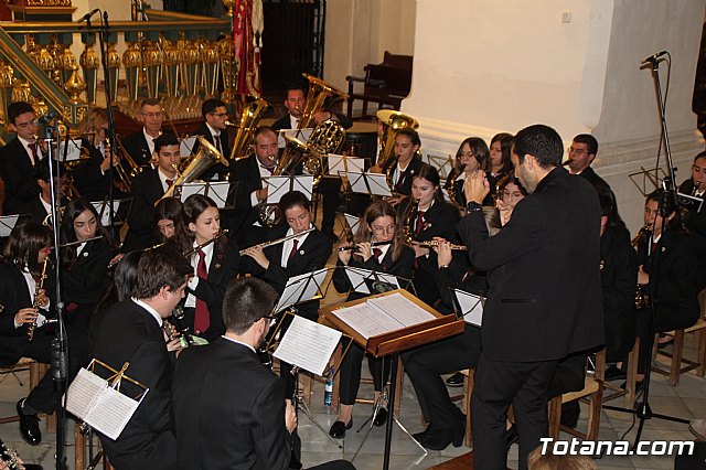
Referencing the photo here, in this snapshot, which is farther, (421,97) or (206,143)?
(421,97)

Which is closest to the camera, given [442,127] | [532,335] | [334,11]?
[532,335]

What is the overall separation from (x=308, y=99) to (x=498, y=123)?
193 centimetres

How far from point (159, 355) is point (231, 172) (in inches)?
154

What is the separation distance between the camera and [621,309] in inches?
227

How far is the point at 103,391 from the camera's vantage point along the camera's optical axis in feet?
11.9

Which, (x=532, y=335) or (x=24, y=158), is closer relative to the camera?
(x=532, y=335)

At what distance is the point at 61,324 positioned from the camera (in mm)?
3648

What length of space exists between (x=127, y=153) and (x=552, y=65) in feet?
13.4

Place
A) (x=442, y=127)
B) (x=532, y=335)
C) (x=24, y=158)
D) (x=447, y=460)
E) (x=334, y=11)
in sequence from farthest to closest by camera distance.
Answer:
1. (x=334, y=11)
2. (x=442, y=127)
3. (x=24, y=158)
4. (x=447, y=460)
5. (x=532, y=335)

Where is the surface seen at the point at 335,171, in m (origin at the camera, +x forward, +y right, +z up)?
(7.64, -0.15, 0.56)

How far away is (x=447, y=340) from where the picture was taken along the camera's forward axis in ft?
18.3

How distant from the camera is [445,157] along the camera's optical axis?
9.01m

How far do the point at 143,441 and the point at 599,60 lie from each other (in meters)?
5.73

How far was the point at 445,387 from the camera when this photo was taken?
18.2ft

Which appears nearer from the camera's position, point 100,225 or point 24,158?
point 100,225

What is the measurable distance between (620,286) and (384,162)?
2.72 meters

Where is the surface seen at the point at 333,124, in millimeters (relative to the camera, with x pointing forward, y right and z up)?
(8242, -184, 1059)

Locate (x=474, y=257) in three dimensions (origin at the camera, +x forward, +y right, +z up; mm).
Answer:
(4227, 597, -111)

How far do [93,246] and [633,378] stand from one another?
12.7 feet

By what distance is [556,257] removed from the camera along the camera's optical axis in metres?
4.11

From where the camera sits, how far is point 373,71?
14.0 meters

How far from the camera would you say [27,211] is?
6.72 metres
